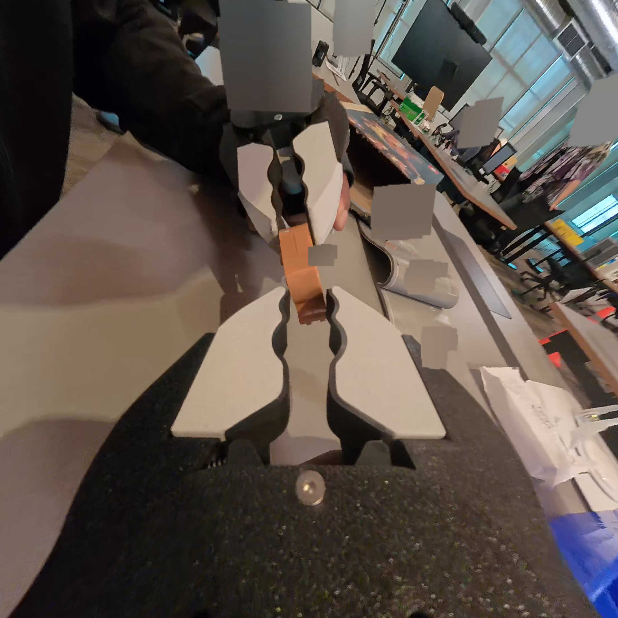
- In this picture, how far from the camera is the dark flat strip at pixel column 478, row 274?
a) 586mm
b) 298mm
- a
- Give me the direct distance from the dark flat strip at pixel column 478, row 274 to the block at pixel column 299, row 267.
a) 3684mm
b) 600mm
c) 2012mm
d) 1099mm
- b
- i need the depth for the spot at column 29, row 465
a) 116mm
b) 193mm
c) 534mm
d) 321mm
- a
- how far apart the spot at column 391, row 396 and the spot at column 358, row 148
a) 1460mm
b) 720mm
c) 2958mm
- b
- How far is the spot at column 29, row 465 away from the spot at column 563, row 289?
a) 3212mm
b) 6608mm
- b
- depth from camera for the spot at column 445, row 64
a) 4115mm
b) 2713mm
- b
- Of the spot at column 391, row 396 and the block at pixel column 299, row 267, which is a longer way from the camera?
a) the spot at column 391, row 396
b) the block at pixel column 299, row 267
- b
